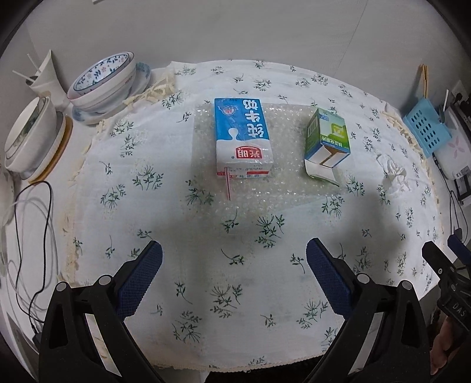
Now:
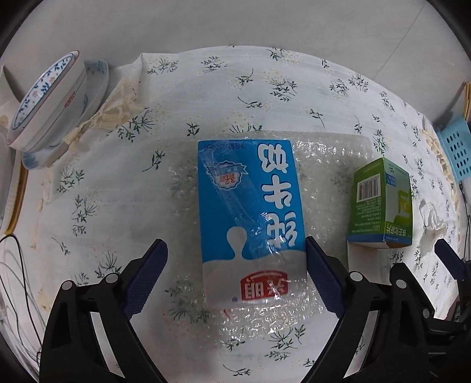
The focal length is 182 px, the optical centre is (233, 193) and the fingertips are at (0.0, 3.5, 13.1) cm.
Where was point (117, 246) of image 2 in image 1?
[154, 161]
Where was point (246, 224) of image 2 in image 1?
[238, 127]
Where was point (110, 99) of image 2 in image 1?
[157, 83]
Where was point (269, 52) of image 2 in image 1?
[254, 63]
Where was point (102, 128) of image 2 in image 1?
[149, 100]
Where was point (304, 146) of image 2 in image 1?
[272, 110]
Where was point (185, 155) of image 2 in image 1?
[204, 114]
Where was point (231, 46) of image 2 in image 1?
[229, 60]
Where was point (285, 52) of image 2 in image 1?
[265, 63]
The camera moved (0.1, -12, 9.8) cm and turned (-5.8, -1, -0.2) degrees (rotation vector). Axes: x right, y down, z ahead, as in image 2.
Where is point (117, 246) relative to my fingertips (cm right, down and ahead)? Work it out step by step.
Match in image 1: (154, 161)
Lens distortion: too large to triangulate
Estimated depth ≈ 13.8 cm
Right of the camera ≈ -10.8 cm
Down from the camera ≈ 4.8 cm
Offset = (right, down, depth) − fingertips = (-10.8, 4.8, 13.8) − (0.0, 3.5, 13.1) = (-10.8, 1.3, 0.7) cm
Is that point where the fingertips would close? no
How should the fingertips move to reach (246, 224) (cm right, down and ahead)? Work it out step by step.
Match in image 1: (238, 127)
Lens distortion: small
With the camera's turn undone = (238, 127) rotated by (5.8, 1, 0.2) degrees = (242, 105)
Shift in y = 105 − 224 = -119 px
Pixels from centre = 105 − 193 = -88 px
Depth = (focal length × move down − pixels from centre × move ahead) / shift = (182 × (-12) − (-88) × 9.8) / (-119) = (-2184 − (-862.4)) / (-119) = -1321.6 / (-119) = 11.1 cm
Right of the camera = (x − centre x) × depth / focal length = (246 − 233) × 11.1 / 182 = 0.8 cm
Down from the camera = (y − centre y) × depth / focal length = (224 − 193) × 11.1 / 182 = 1.9 cm
Offset = (right, down, depth) − fingertips = (0.8, 1.9, 11.1) − (0.0, 3.5, 13.1) = (0.8, -1.6, -2.0) cm
Is that point where the fingertips would close? no
